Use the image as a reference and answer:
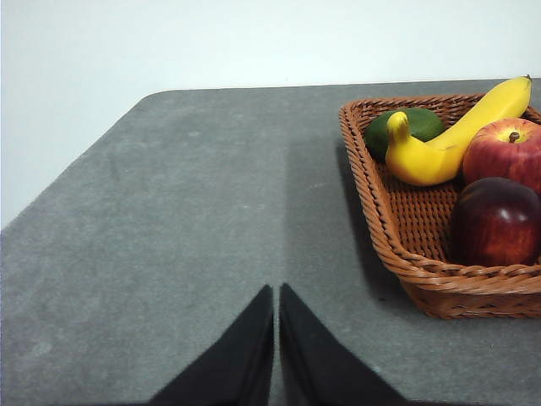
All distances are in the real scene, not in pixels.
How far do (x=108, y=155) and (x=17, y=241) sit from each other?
176 millimetres

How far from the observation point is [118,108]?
2.407 feet

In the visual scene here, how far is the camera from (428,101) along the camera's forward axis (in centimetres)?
43.0

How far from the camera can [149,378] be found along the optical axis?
22.8cm

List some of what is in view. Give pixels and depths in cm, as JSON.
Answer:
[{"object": "green fruit", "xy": [425, 124], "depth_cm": 38.7}, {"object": "banana", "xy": [456, 136], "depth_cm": 35.7}, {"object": "red apple", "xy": [505, 151], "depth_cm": 30.0}]

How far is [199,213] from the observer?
0.37m

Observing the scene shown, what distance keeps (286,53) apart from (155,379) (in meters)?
0.59

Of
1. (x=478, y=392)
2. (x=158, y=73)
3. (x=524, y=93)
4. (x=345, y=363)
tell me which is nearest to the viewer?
(x=345, y=363)

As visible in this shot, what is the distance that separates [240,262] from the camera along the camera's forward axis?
12.22 inches

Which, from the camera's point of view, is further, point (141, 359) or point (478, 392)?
point (141, 359)

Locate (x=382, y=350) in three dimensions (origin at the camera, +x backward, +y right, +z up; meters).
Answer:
(-0.238, 0.065, -0.091)

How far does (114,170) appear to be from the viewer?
0.46m

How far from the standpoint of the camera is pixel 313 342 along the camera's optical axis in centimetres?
8.5

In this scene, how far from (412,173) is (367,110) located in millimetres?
128

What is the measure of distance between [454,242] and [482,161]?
0.283 feet

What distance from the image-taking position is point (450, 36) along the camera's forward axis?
0.66 metres

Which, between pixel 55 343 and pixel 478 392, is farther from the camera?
pixel 55 343

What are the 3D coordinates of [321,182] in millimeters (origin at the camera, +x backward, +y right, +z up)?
(-413, 48, 23)
